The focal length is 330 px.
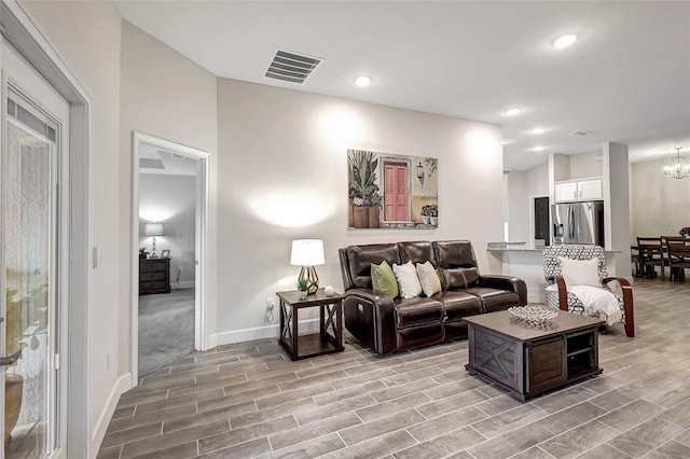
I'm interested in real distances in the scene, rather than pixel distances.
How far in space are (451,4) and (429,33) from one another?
0.38 metres

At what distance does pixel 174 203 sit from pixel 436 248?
5.79m

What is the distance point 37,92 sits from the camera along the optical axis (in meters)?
1.39

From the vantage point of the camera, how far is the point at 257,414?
7.36 ft

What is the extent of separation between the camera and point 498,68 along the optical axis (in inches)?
136

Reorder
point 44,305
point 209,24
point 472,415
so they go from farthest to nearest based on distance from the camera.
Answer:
point 209,24, point 472,415, point 44,305

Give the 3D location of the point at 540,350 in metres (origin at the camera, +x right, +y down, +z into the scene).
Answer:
(1.43, 0.89, 2.42)

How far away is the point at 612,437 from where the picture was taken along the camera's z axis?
1.95m

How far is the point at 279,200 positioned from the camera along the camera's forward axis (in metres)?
3.80

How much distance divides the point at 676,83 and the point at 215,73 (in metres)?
5.22

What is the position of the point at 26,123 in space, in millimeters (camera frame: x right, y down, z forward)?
(-1299, -433, 1352)

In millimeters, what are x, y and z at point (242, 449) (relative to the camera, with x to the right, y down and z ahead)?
(-585, 1253, 1883)

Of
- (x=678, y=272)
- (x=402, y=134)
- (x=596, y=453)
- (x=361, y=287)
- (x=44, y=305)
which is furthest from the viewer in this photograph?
(x=678, y=272)

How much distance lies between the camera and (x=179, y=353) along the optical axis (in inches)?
131

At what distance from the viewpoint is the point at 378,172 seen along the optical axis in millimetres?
4336

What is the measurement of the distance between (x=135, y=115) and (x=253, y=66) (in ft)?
4.12

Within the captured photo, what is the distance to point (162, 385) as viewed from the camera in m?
2.66

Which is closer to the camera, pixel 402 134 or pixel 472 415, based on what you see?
pixel 472 415

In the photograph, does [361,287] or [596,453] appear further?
[361,287]

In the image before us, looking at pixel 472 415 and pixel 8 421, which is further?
pixel 472 415

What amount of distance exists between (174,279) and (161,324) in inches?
115

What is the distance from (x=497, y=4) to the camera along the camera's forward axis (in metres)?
2.45

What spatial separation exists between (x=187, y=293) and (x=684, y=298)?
8601mm
